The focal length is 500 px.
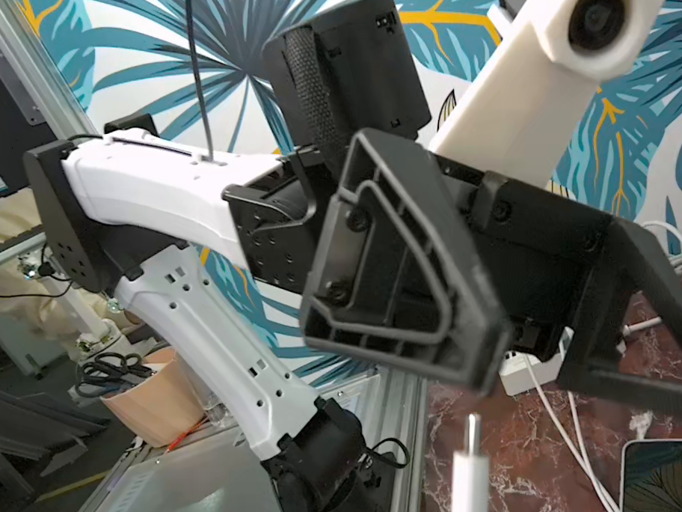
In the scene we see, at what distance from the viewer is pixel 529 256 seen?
0.181 metres

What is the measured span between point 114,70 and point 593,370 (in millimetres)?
747

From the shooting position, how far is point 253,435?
0.488m

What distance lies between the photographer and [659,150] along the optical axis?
24.30 inches

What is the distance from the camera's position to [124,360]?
1.046m

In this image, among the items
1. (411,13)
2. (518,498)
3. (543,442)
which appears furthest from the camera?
(411,13)

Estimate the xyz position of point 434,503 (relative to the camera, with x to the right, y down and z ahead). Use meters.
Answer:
(0.102, 0.248, 0.531)

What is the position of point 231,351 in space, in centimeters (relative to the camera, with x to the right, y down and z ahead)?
(-9.1, 8.0, 48.8)

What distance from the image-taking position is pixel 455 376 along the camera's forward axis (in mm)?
109

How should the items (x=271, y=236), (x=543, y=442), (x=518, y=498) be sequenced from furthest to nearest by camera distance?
(x=543, y=442)
(x=518, y=498)
(x=271, y=236)

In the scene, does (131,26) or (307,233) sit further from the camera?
(131,26)

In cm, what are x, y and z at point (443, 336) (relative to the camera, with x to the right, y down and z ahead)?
(2.4, 1.8, 11.5)

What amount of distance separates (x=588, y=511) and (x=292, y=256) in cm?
35.1

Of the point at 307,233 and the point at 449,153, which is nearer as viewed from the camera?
the point at 449,153

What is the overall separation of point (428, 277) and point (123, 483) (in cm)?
96.4

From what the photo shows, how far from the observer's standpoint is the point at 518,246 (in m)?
0.178

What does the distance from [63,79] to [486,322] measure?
81.1 cm

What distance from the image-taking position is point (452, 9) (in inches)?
24.43

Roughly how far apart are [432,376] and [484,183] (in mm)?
82

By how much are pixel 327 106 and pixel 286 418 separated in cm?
32.0

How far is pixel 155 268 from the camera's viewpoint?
48.2cm

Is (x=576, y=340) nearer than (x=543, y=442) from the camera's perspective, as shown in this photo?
Yes

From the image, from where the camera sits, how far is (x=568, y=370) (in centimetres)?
18.4
